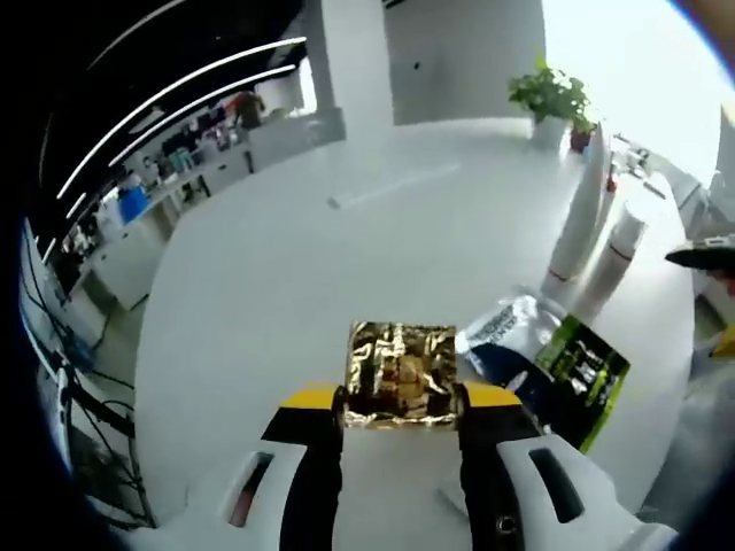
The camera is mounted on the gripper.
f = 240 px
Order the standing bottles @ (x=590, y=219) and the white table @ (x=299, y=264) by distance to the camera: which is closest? the standing bottles
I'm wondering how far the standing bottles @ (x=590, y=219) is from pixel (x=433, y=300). 16.8 centimeters
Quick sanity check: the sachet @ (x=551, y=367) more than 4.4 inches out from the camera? yes
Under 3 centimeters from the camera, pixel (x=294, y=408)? no
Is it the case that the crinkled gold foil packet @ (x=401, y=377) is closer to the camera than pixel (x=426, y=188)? yes
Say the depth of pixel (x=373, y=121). 228.5 centimeters
